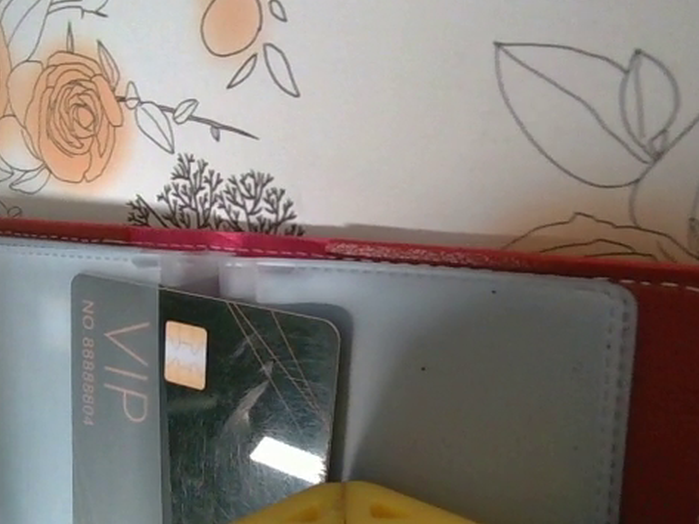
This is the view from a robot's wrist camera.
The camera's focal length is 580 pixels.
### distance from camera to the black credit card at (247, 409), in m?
0.098 metres.

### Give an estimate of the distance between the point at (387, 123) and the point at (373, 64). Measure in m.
0.009 metres.

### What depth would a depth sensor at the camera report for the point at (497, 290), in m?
0.081 metres.

